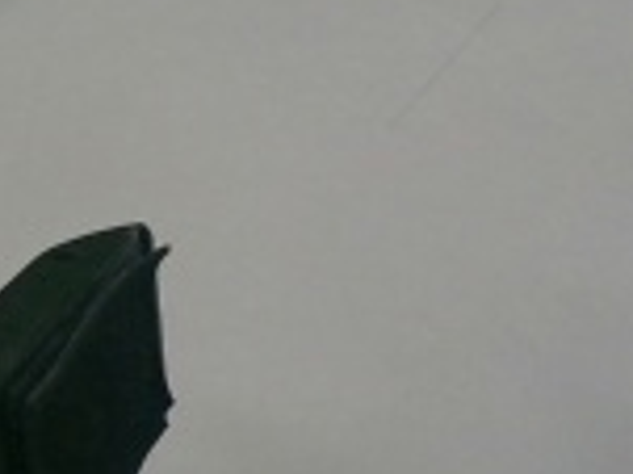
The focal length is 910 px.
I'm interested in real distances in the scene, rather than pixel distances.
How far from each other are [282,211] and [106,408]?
0.162 meters

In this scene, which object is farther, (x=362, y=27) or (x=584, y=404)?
(x=362, y=27)

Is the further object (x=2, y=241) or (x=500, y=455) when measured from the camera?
(x=2, y=241)

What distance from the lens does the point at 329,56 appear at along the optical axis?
0.302m

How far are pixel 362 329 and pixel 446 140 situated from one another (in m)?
0.073

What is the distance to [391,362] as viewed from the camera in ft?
0.655

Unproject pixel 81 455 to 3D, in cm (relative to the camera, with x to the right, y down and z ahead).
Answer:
(-2.0, 1.9, 8.1)

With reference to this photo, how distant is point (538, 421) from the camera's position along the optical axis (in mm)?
181

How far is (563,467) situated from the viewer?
17.1 cm

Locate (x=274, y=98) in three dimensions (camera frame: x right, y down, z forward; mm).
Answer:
(-12, -43, 289)

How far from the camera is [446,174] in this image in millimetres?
245

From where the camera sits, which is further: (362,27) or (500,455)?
(362,27)

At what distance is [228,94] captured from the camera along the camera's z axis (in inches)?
11.65

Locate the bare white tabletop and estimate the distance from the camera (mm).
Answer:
(614, 18), 288 mm

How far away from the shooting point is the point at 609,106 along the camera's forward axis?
0.834 feet

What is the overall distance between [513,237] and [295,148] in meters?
0.075

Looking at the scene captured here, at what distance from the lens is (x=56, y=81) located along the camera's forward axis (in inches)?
12.76

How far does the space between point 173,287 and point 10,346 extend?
15.6 cm
